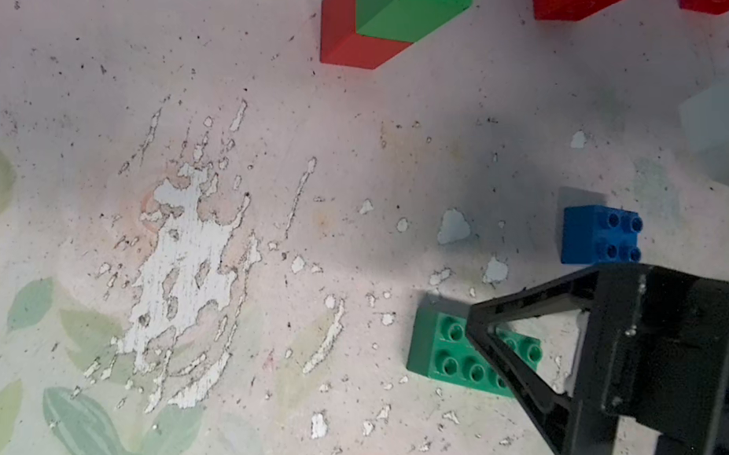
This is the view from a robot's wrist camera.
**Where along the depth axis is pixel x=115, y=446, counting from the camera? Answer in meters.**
0.228

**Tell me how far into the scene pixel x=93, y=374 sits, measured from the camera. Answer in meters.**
0.223

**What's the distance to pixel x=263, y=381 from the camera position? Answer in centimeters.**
26.3

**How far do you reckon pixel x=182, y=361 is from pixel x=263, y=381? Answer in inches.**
1.7

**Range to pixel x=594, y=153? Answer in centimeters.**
36.9

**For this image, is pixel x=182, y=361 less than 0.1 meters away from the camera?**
No.

